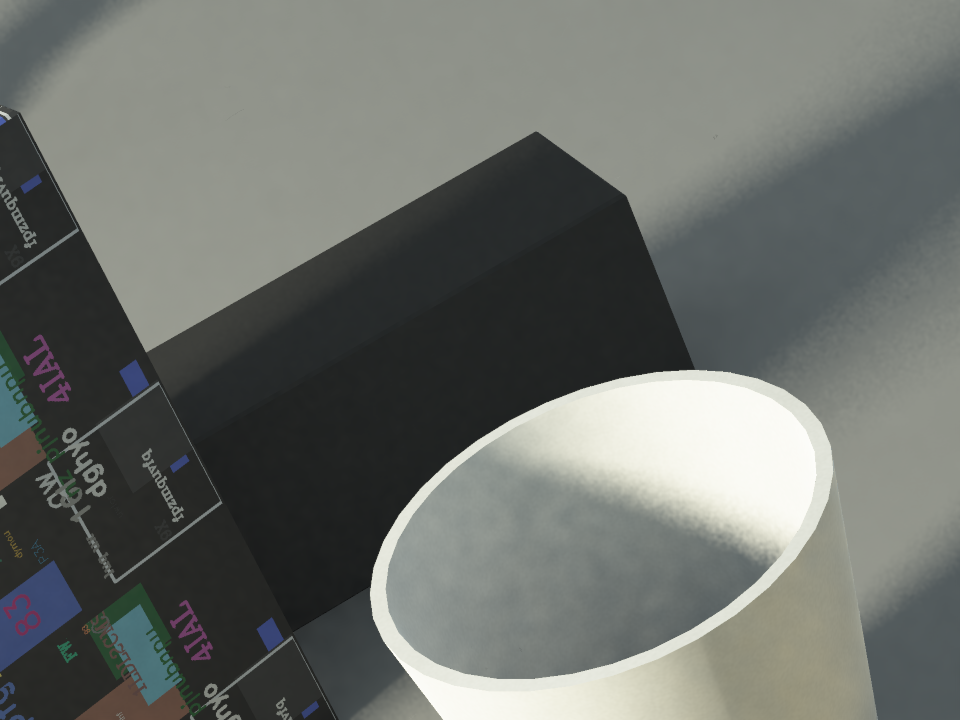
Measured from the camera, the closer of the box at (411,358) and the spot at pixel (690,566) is the spot at pixel (690,566).
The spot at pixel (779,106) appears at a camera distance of 75.6 cm.
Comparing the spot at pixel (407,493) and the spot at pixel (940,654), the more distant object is the spot at pixel (407,493).
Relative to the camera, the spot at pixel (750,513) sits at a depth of 51.3 cm.
